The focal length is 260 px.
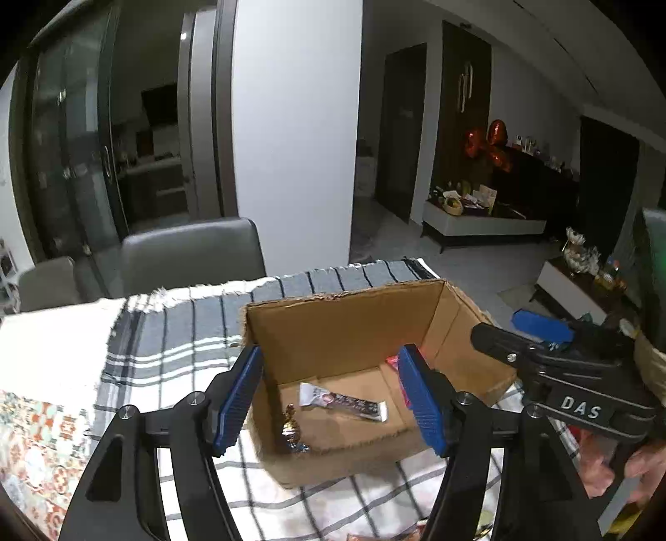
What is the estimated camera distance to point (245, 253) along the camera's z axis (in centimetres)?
55.2

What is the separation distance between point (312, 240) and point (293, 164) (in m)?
0.44

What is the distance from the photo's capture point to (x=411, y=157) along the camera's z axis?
2441mm

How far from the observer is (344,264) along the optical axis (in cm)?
155.8

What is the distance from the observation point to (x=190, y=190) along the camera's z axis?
4.125 feet

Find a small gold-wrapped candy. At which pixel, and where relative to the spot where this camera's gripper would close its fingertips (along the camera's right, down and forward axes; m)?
(291, 428), offset (-0.045, 0.137, 0.134)

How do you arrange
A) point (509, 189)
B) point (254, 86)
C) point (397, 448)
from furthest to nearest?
point (509, 189)
point (254, 86)
point (397, 448)

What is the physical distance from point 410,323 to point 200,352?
322mm

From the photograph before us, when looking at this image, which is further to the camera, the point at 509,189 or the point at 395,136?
the point at 395,136

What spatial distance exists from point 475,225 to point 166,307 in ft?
8.12

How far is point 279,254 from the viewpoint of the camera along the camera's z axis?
4.567ft

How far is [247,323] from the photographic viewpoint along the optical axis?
0.23m

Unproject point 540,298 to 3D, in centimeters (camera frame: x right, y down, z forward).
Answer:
(180.1, 12.8, 164.5)

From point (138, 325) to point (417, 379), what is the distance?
0.51m

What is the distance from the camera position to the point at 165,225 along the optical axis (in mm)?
2470

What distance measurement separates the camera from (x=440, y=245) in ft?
7.52

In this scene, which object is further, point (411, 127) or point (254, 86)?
point (411, 127)

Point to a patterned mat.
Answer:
(37, 441)

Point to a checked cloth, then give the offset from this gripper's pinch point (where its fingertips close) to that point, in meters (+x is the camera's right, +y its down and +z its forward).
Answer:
(175, 345), offset (-0.264, 0.072, 0.241)

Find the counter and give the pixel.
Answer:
[45, 333]

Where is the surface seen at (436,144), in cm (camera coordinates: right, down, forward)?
(99.1, -129.8, 198.9)
